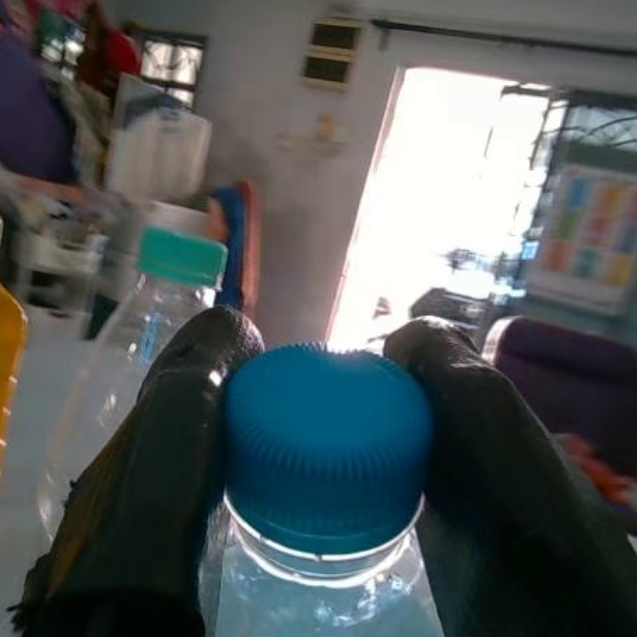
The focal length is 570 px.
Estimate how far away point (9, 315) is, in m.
0.254
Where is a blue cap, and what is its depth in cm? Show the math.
Pixel: (327, 428)
Edge pixels: (328, 352), (328, 553)
Size in pixels = 553 - 352 = 201 px
Real size ≈ 2.6 cm
Distance = focal length × real size / size in pixels = 570 × 2.6 / 201 = 7.4 cm
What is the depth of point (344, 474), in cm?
6.8
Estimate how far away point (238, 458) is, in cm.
7.2
